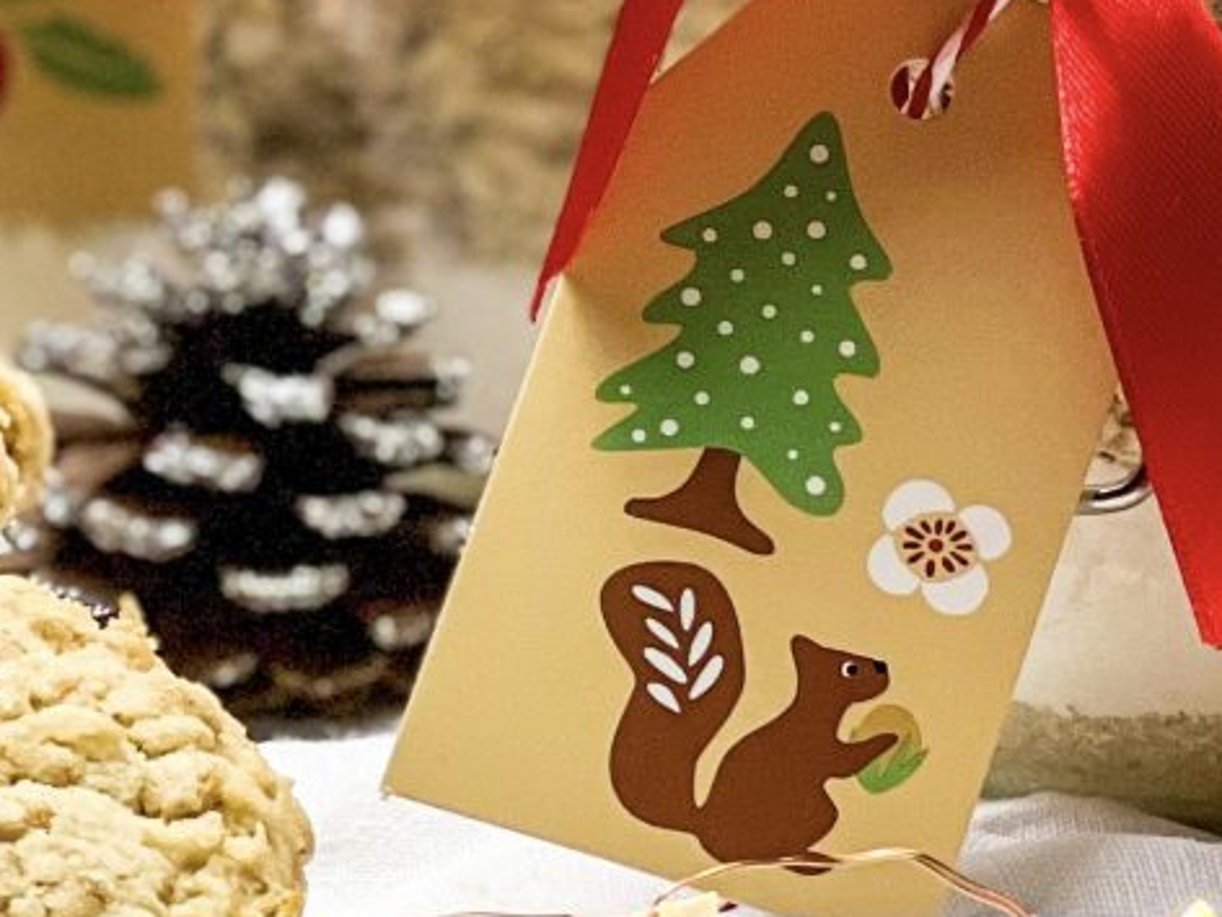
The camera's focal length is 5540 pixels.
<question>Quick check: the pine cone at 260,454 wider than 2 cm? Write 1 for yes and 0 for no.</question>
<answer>1</answer>
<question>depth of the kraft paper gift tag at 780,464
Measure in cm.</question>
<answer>Approximately 51 cm.</answer>
